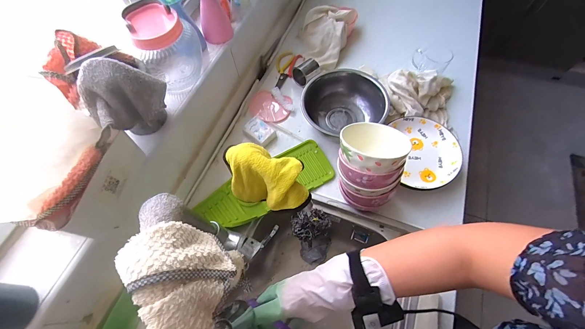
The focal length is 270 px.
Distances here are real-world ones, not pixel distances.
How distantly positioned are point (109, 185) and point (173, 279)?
0.255 metres

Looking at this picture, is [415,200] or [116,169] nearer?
[116,169]

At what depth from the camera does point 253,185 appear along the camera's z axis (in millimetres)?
410

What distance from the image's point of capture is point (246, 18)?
2.191ft

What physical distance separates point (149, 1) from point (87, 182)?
332 millimetres

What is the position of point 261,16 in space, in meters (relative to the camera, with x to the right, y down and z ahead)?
(-0.083, -0.393, 0.705)

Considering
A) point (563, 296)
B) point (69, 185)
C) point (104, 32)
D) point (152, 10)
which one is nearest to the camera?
point (563, 296)

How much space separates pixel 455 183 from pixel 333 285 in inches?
16.03

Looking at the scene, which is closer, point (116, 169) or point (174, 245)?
point (174, 245)

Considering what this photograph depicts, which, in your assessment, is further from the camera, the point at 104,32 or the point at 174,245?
the point at 104,32

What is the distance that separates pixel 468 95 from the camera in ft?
2.377

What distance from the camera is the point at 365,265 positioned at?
0.343 m

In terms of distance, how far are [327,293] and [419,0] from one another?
1.016 metres

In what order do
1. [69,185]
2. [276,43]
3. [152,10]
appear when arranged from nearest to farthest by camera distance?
[69,185] < [152,10] < [276,43]

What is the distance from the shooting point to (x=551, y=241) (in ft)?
0.692

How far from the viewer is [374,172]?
17.01 inches

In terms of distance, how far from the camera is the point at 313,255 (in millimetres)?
686

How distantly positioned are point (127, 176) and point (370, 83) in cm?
56.0

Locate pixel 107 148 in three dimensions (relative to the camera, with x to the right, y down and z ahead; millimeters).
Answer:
(-270, -24, 389)

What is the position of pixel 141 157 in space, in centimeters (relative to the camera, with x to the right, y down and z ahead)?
(-26.2, -1.3, 46.3)

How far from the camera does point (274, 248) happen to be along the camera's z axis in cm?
71.4

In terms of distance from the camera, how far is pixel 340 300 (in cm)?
34.9

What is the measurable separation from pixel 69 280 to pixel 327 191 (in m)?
0.477
